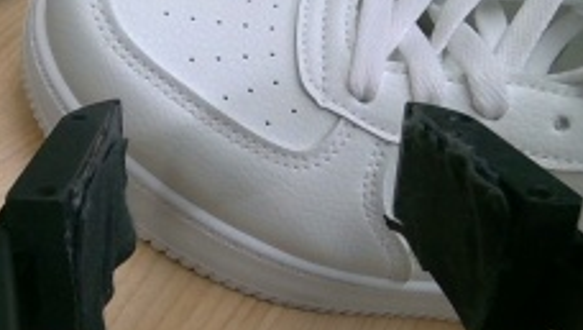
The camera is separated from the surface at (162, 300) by 16.7 centimeters.
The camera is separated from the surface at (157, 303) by 16.6 centimeters.
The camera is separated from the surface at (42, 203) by 6.8 centimeters.
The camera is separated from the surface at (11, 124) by 16.8 centimeters.
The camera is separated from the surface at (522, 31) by 15.4 centimeters.
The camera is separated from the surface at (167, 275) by 17.1 centimeters.
